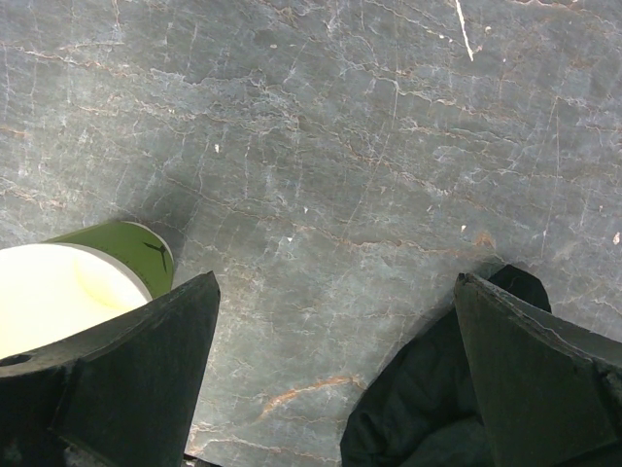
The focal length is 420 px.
Which has more distance from the camera: point (30, 373) or point (284, 395)?
Answer:
point (284, 395)
Distance from camera: which is greater, point (248, 39) or point (529, 366)?
Answer:
point (248, 39)
How far does the camera sit from point (424, 440)? Round it. Say it as you would aloud.
Answer:
twelve inches
In three-dimensional space, how far apart are point (529, 366) and point (420, 174)? Round it. Say it as you would aloud.
Answer:
nine inches
I need to know if point (420, 174) is closer than 6 inches to the camera.
Answer:
nope
I'd like the distance from the camera to point (318, 247). Round it. Say it as you would aloud.
Answer:
twelve inches
Find the distance between point (424, 440) and point (248, 39). Round it. Say it as you would aloud.
Answer:
twelve inches
